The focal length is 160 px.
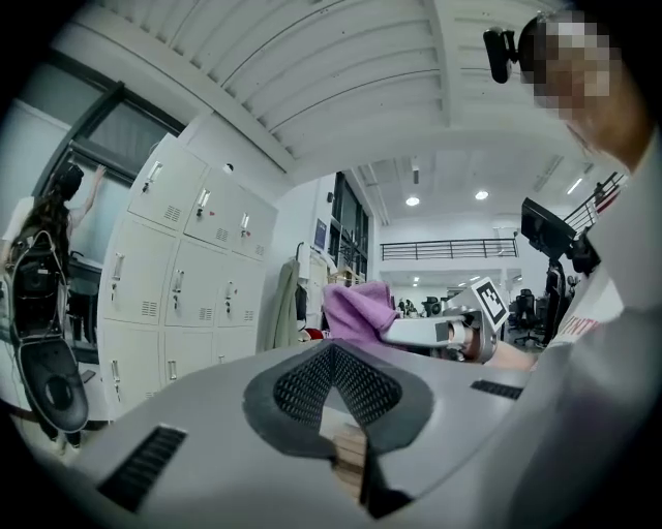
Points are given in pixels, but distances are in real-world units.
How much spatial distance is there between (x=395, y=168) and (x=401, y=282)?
4704 mm

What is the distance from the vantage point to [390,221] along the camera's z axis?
21.435ft

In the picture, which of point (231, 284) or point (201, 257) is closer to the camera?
point (201, 257)

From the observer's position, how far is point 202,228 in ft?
2.248

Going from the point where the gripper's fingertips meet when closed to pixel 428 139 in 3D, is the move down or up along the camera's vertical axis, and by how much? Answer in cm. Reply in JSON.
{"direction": "up", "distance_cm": 121.8}

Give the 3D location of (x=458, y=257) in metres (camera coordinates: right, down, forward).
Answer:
(4.937, -0.247, 5.118)

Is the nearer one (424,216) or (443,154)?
(443,154)

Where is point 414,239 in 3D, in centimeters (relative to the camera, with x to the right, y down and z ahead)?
(337.6, -102.6, 594.1)

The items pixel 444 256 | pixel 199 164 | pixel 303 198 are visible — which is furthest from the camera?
pixel 444 256

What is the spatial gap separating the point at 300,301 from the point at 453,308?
1.586 m

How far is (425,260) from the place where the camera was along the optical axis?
5.656 m

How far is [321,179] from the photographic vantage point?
2631 mm

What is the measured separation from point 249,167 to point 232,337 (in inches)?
63.41

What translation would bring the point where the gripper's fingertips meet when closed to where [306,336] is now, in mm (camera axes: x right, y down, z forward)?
(-310, 817, 1657)

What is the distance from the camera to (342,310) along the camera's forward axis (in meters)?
0.165

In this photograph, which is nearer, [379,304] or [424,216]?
[379,304]

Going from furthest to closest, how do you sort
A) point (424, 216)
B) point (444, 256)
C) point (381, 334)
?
point (424, 216) → point (444, 256) → point (381, 334)

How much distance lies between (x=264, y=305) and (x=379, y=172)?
4.933m

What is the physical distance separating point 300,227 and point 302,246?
45.0 centimetres

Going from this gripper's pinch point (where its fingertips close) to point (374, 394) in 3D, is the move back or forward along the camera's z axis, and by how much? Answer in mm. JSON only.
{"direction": "back", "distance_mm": 44}

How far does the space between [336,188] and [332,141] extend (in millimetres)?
2588

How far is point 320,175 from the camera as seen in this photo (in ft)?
5.845

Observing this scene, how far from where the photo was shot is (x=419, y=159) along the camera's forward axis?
368.7 cm

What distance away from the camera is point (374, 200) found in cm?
548.5

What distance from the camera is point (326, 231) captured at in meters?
2.732

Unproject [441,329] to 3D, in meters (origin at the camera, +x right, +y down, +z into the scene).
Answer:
(0.116, 0.070, 0.140)

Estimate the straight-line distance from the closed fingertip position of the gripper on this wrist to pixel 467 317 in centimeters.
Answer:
15.6
